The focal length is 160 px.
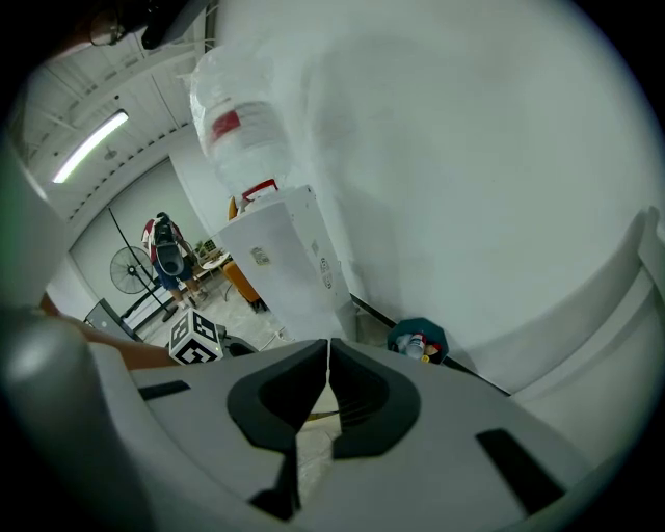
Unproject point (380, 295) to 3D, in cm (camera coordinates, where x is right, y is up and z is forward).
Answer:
(23.7, -16.5, 76.7)

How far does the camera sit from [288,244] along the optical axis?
0.441 m

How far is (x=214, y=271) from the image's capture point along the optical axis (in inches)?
112.13

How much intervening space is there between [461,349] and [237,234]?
890 mm

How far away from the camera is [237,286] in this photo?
1201mm

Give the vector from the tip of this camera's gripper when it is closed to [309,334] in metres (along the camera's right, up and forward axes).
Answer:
(-0.111, -0.282, 0.591)

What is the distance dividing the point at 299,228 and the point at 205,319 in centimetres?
32.2

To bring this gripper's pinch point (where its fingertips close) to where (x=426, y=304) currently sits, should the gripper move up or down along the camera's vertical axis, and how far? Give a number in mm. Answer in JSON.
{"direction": "down", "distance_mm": 101}

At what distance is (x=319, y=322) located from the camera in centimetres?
63.1

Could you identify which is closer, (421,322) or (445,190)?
(445,190)

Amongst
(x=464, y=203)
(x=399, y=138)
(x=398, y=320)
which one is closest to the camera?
(x=464, y=203)

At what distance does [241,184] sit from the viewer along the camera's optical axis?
1.290 ft

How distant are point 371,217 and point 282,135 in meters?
0.391

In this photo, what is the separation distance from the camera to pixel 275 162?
15.58 inches

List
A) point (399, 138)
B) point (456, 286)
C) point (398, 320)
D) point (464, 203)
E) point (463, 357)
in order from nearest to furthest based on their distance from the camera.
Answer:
point (464, 203), point (399, 138), point (456, 286), point (463, 357), point (398, 320)

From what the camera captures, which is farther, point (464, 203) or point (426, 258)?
point (426, 258)

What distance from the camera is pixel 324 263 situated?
1.941ft

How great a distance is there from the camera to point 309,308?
58.7cm

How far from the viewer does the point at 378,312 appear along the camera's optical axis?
88.7 cm

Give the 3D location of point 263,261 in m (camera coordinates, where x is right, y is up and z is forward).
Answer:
(-0.231, 0.006, 0.486)

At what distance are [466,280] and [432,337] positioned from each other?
321mm

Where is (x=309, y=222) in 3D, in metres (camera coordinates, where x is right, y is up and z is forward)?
(-0.084, 0.136, 0.515)

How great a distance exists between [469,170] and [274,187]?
0.489 m

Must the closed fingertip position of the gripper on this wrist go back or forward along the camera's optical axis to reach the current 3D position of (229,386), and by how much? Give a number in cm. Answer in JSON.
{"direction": "back", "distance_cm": 6.4}

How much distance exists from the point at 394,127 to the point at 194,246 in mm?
3887

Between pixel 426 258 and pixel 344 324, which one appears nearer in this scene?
pixel 426 258

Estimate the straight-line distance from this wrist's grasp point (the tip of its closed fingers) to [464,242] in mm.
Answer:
381
